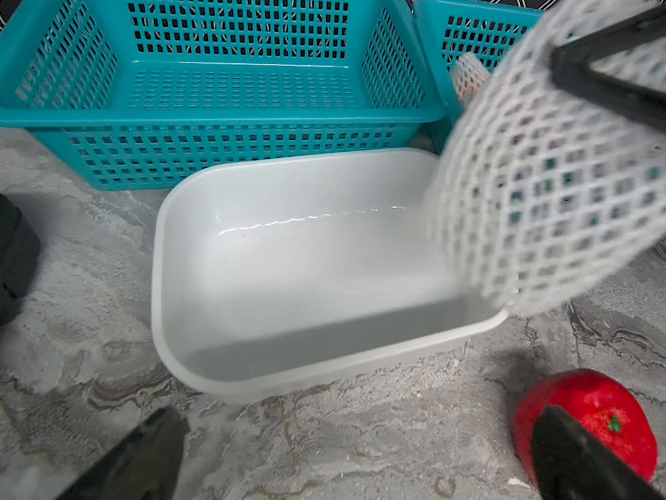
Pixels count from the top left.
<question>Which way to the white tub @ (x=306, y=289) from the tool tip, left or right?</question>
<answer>Left</answer>
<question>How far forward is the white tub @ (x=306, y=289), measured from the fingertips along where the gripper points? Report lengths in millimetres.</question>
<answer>About 194 millimetres</answer>
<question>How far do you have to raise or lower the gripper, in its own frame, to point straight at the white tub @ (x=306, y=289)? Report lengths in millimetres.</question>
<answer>106 millimetres down</answer>
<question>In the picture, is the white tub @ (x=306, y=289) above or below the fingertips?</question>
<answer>Above</answer>
